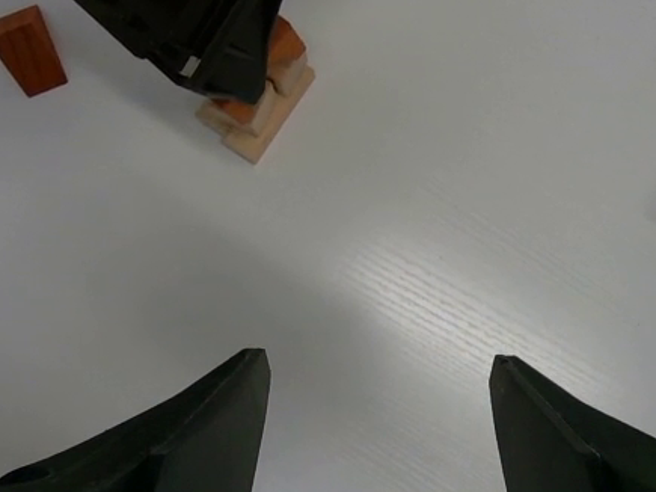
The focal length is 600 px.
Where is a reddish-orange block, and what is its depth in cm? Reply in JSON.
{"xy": [20, 38], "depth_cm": 37.6}
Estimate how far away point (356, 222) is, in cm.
40.7
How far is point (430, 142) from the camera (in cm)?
41.2
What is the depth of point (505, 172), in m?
0.41
